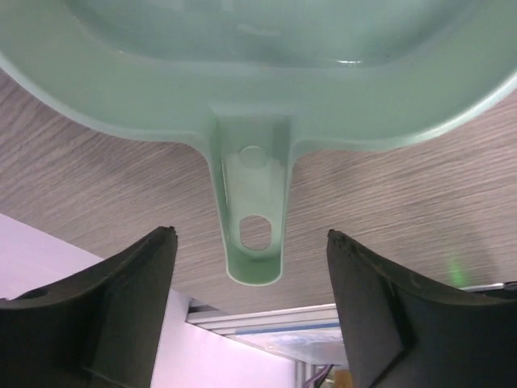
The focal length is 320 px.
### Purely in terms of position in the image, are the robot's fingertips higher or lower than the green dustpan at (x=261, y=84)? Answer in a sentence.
The robot's fingertips are lower in the image.

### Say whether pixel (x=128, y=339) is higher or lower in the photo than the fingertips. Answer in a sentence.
Pixel (x=128, y=339) is lower in the photo.

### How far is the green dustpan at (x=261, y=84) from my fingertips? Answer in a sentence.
The green dustpan at (x=261, y=84) sits 2.7 inches from the gripper's fingertips.

